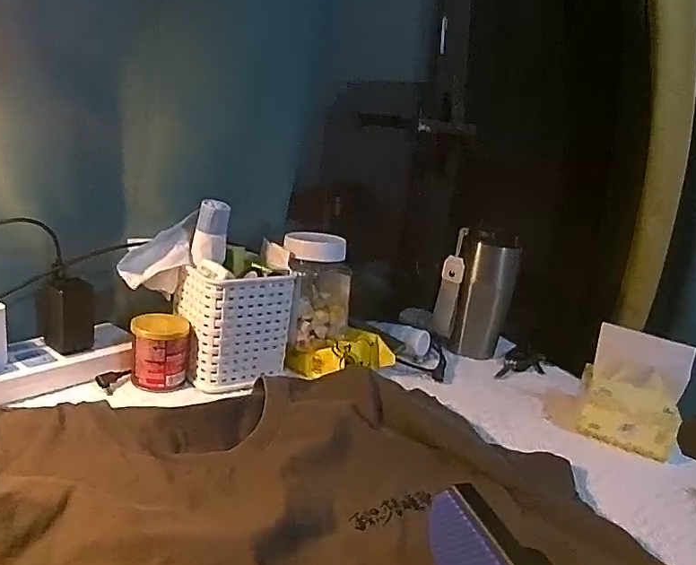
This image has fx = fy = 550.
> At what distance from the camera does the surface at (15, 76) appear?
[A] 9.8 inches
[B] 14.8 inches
B
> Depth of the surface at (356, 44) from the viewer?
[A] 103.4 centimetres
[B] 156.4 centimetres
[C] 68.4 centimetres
C
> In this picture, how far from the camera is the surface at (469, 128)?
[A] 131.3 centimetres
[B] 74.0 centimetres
B
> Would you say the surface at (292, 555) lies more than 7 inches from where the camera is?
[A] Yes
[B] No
A
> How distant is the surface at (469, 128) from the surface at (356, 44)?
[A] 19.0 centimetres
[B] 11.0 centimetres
A
